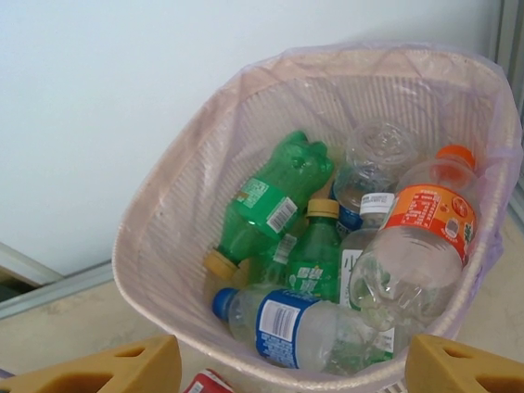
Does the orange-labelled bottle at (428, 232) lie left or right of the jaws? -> From what I can see, right.
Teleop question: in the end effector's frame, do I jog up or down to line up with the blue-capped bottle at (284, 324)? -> Go down.
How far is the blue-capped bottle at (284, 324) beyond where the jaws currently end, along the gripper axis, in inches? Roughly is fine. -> Something like 5 in.
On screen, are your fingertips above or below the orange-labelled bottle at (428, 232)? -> In the picture, the fingertips are below the orange-labelled bottle at (428, 232).
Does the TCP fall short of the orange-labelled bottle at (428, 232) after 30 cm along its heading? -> No
